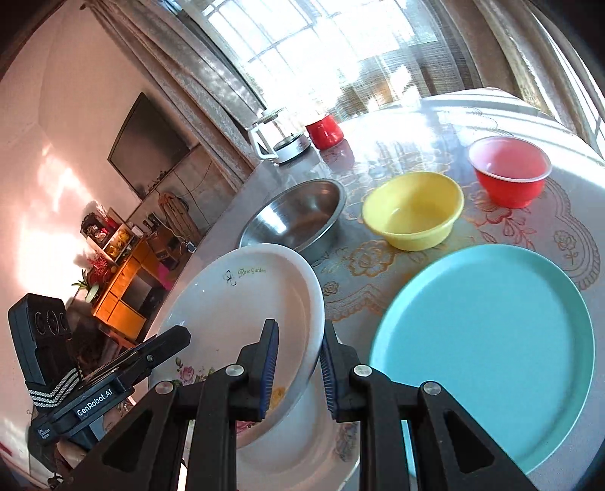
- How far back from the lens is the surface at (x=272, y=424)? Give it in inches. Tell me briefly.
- It's roughly 3.4 inches from the lens.
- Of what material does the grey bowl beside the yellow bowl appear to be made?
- It appears to be made of shiny metal.
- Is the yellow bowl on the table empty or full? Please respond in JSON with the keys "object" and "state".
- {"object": "yellow bowl", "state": "empty"}
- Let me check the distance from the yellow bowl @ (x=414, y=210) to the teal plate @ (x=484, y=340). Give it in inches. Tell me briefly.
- About 7.1 inches.
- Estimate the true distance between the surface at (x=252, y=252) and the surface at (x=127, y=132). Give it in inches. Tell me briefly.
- The distance is about 77.8 inches.
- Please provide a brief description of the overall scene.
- A robotic gripper is positioned at a table covered with a patterned cloth, on which several bowls and plates of different colours are arranged. Sunlight enters through a curtained window behind the table. A dark screen on the wall and an orange piece of furniture are visible in the background.
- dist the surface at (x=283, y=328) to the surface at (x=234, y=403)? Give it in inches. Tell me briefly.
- My estimate is 3.0 inches.
